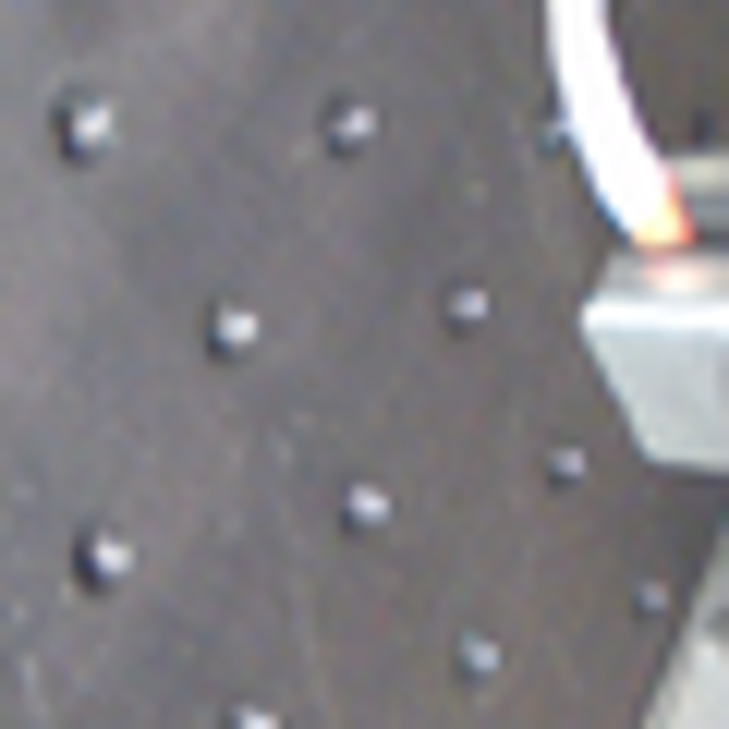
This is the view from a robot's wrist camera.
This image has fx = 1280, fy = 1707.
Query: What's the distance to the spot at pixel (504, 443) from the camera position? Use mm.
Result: 166 mm.
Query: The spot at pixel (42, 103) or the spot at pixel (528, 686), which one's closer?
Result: The spot at pixel (42, 103).
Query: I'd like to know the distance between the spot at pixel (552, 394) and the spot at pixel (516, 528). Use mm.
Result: 15 mm.
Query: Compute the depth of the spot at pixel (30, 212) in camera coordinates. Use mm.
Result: 126 mm.
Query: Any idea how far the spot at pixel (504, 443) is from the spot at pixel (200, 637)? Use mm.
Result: 47 mm.
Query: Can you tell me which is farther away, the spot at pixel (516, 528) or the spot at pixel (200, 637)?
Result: The spot at pixel (516, 528).
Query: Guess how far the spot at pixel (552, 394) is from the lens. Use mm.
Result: 171 mm.
